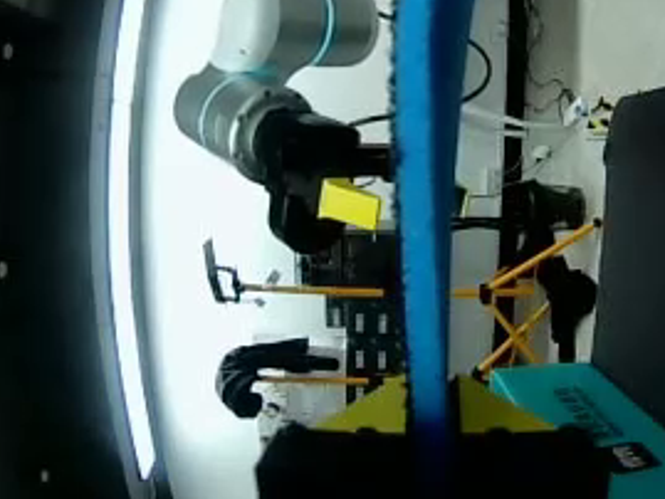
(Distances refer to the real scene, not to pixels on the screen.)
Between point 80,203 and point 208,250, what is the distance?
1.033m

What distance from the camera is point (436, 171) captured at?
0.235 ft

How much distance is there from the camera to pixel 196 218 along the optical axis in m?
3.197

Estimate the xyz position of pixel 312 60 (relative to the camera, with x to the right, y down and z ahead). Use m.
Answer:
(-0.027, -0.215, 0.571)

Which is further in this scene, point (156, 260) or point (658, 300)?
point (156, 260)

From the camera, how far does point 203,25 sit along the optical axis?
2995 mm

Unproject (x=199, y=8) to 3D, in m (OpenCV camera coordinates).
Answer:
(-0.896, -1.478, 2.976)

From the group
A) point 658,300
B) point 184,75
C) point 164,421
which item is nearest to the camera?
point 658,300

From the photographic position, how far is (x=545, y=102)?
278.1 centimetres

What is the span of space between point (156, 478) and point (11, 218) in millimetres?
2038

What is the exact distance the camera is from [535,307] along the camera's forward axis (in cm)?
281.2

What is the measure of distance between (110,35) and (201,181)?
1.071 meters

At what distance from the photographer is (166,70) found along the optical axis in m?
3.063

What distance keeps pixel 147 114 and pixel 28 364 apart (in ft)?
5.948

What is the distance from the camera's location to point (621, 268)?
2.076 feet

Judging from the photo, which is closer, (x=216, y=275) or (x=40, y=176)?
(x=216, y=275)

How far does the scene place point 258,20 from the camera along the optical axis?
1.669ft

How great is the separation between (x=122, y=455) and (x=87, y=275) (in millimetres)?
1227

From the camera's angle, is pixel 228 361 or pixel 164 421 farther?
pixel 164 421

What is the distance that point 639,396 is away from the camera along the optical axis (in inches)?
22.42

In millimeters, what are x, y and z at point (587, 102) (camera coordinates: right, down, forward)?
(1215, -702, 2222)

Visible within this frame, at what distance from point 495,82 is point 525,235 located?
1.039 meters

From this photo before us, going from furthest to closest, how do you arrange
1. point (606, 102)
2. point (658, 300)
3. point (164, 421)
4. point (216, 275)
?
point (164, 421), point (216, 275), point (606, 102), point (658, 300)
